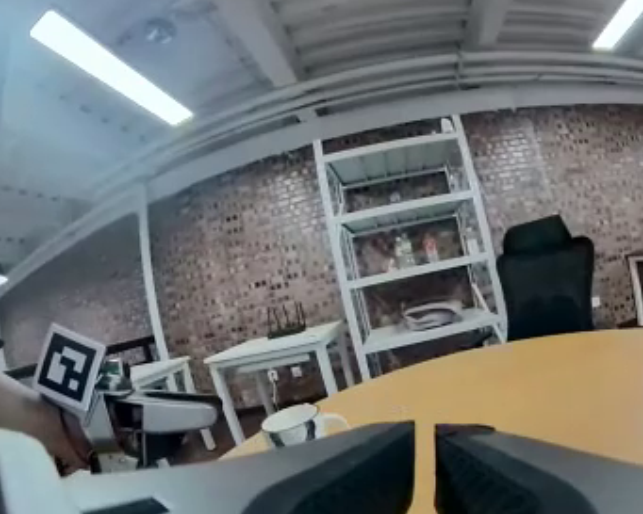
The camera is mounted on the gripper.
Operator: Who's farther from the camera here, the point at 640,155 or the point at 274,433? Use a full sentence.
Robot: Of the point at 640,155 and the point at 274,433, the one farther from the camera is the point at 640,155.
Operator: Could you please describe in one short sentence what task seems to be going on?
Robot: The gripper may be about to handle the cup on the round table, though the task isn't certain.
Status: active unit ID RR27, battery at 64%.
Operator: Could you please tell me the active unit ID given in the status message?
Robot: The active unit ID is RR27.
Operator: What's the distance to the mug at 291,424 from the camera position? A rough figure will do. Use a full sentence.
Robot: Looking through the camera, the mug at 291,424 is about 1 ft away.
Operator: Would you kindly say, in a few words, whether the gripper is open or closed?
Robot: Nearly closed, with a narrow gap.
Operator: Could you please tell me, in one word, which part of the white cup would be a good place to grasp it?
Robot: Handle
